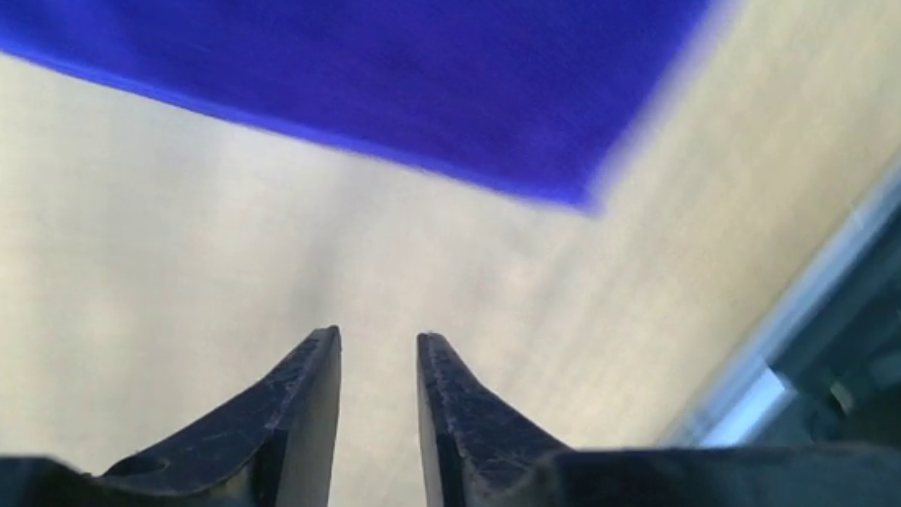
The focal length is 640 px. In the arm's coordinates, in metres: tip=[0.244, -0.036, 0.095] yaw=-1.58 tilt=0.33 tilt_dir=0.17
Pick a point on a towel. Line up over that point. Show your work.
Towel: pixel (366, 17)
Where the gripper would land: (400, 188)
Error right in the picture ≈ -0.010 m
Error up in the picture ≈ 0.057 m
Picture right, in the arm's axes = (cos(yaw), sin(yaw)) = (cos(-1.58), sin(-1.58)) = (-0.009, -1.000)
Picture up, in the arm's axes = (-sin(yaw), cos(yaw)) = (1.000, -0.009)
Move = error right * picture right + error up * picture up = -0.010 * (-0.009, -1.000) + 0.057 * (1.000, -0.009) = (0.057, 0.009) m
Goal = tip + move = (0.244, -0.036) + (0.057, 0.009) = (0.301, -0.027) m
Length of the move = sqrt(0.057^2 + 0.009^2) = 0.058 m
Lined up already (within 0.02 m)? 0.058 >= 0.02, so no
